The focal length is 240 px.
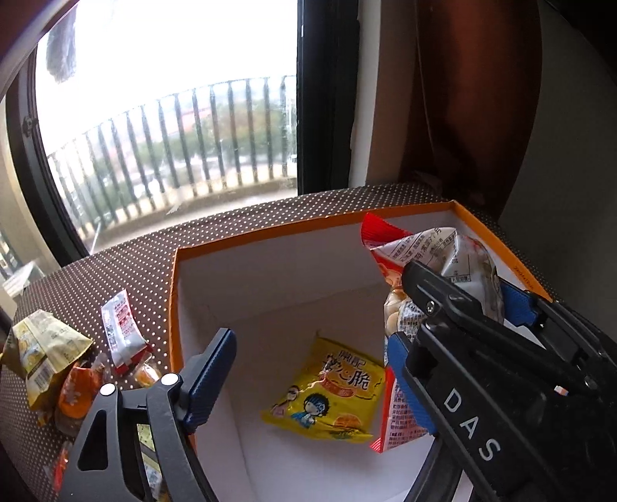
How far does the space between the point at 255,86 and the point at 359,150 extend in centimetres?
29.1

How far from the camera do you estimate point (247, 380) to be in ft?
0.769

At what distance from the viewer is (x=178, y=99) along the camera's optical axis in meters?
0.339

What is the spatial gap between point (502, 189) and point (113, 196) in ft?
3.137

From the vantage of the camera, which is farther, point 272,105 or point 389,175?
point 389,175

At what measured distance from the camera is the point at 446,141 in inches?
18.52

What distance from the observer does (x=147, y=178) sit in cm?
42.8

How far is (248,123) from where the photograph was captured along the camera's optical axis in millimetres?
448

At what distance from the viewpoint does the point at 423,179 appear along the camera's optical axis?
21.05 inches

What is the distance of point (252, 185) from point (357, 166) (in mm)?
270

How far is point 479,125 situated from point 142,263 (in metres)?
0.744

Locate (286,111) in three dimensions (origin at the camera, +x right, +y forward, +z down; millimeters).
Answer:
(-57, 457, -354)

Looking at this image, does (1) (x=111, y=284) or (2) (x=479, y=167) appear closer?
(1) (x=111, y=284)

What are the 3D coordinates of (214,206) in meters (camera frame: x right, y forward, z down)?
(-0.250, 0.562, -0.154)

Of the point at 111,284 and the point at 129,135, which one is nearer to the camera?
the point at 111,284

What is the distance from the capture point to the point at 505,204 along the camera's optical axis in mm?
433

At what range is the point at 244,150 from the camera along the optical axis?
49.2cm

